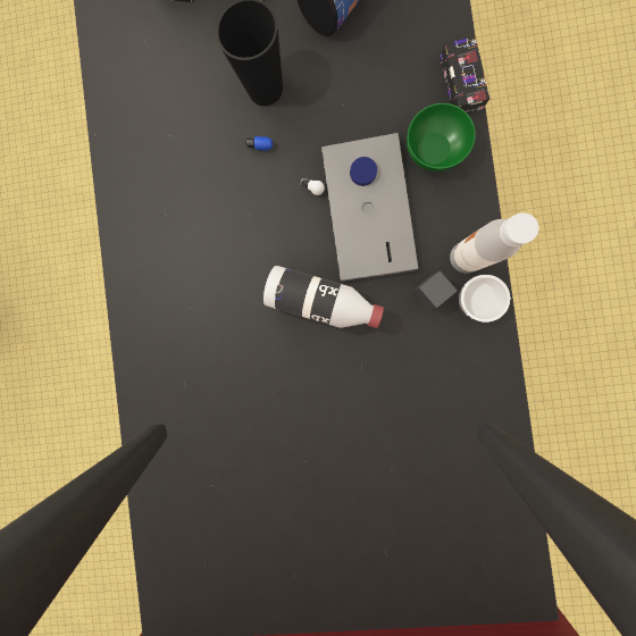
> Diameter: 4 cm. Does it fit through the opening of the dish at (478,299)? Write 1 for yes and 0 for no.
1
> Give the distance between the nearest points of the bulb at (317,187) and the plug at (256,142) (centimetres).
Around 7 cm.
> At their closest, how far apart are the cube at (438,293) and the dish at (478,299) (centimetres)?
Around 1 cm.
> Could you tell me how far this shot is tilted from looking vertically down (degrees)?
Around 4 degrees.
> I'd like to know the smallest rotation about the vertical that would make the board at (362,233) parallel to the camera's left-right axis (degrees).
Around 82 degrees.
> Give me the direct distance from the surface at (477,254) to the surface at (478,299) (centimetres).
Around 9 cm.
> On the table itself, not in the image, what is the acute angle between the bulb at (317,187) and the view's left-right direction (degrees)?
Around 26 degrees.
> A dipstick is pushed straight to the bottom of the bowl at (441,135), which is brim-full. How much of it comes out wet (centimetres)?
Around 3 cm.
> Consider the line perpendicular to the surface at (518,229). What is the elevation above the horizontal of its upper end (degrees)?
Around 90 degrees.
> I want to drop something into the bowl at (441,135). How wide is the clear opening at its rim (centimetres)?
Around 8 cm.
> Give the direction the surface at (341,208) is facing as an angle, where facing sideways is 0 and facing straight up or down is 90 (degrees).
Around 90 degrees.
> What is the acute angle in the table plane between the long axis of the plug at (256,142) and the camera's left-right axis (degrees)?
Around 6 degrees.
